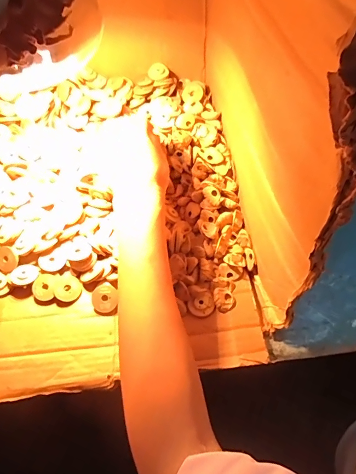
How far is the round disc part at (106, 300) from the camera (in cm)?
36.6
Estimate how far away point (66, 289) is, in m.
0.374
